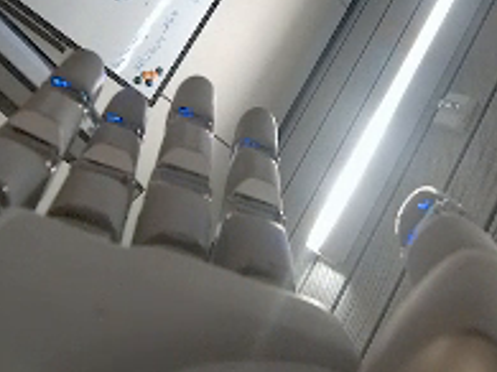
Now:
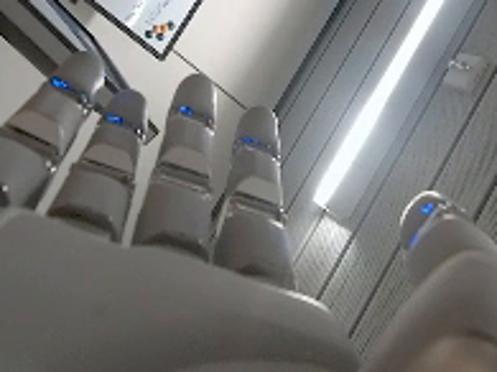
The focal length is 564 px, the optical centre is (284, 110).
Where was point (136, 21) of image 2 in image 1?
[125, 67]
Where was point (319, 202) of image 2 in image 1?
[313, 247]
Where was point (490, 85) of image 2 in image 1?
[480, 124]
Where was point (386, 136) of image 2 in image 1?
[378, 177]
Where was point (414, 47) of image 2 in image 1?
[403, 87]
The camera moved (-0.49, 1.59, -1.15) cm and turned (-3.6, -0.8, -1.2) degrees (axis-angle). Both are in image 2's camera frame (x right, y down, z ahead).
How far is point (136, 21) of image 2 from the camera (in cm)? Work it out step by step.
Same point in image 1: (125, 67)
Lens distortion: small, but non-square pixels can throw off triangulation
Depth ≈ 206.3 cm
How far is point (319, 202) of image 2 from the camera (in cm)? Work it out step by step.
Same point in image 1: (313, 247)
Lens distortion: small, but non-square pixels can throw off triangulation
Depth ≈ 208.2 cm
